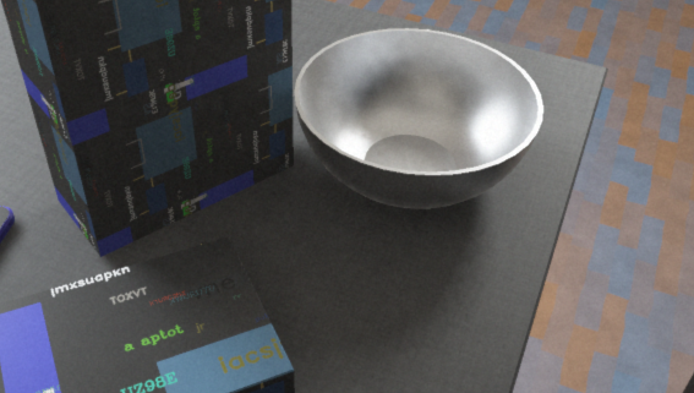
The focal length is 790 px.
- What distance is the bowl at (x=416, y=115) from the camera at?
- Roughly 24.5 in from the viewpoint.
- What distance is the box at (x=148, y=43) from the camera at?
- Roughly 17.5 in from the viewpoint.
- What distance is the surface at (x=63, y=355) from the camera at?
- Roughly 17.0 in from the viewpoint.
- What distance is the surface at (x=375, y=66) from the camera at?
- Roughly 24.3 in from the viewpoint.
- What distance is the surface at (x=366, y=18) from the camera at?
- Roughly 29.5 in from the viewpoint.
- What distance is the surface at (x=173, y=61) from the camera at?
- Roughly 18.2 in from the viewpoint.
